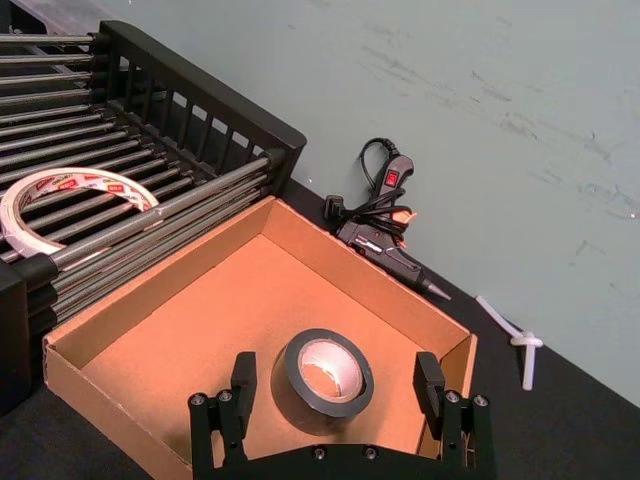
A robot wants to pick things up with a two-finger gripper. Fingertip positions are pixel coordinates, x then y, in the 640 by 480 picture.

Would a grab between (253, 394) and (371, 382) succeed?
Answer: Yes

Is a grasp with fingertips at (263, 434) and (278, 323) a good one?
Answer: No

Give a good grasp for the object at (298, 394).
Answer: [[267, 345], [367, 430]]

